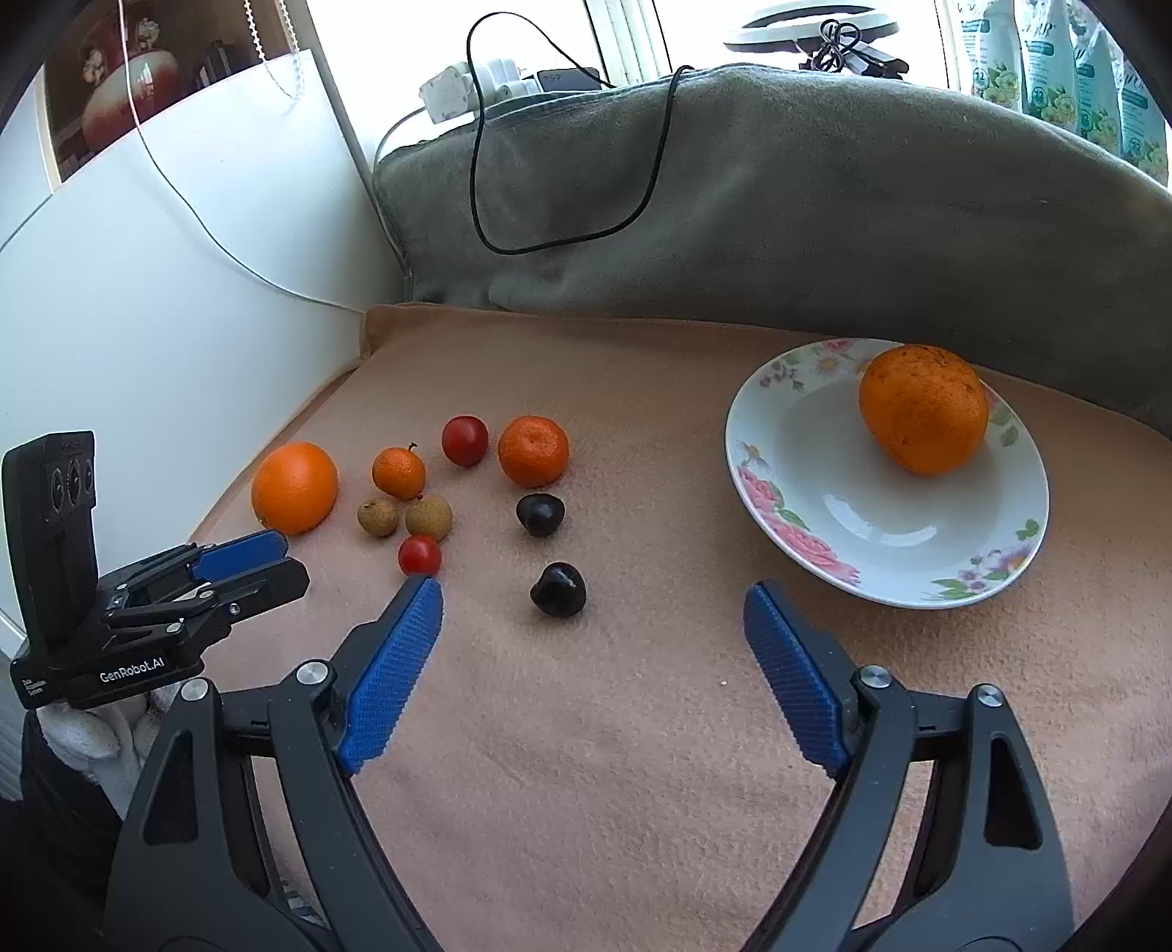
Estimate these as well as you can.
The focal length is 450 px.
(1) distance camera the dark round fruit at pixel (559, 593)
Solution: 19.2 centimetres
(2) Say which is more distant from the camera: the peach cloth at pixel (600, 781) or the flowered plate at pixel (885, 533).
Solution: The flowered plate
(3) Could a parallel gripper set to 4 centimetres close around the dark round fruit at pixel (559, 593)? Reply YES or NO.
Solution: YES
